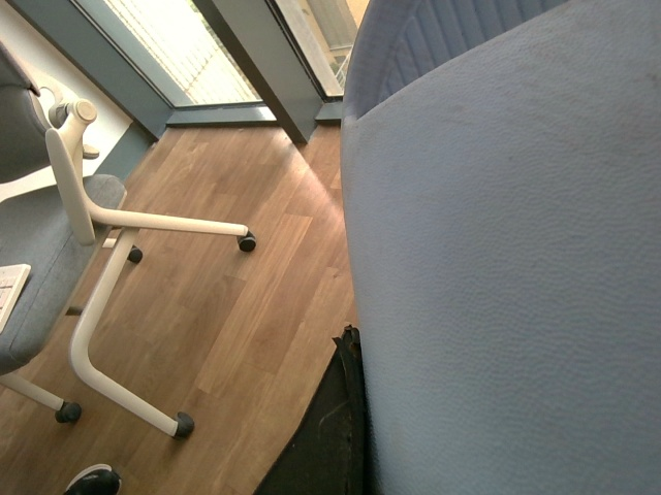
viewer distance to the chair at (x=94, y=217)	736 millimeters
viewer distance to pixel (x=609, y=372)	66 millimeters
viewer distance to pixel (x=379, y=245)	75 millimeters
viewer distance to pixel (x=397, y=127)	78 millimeters
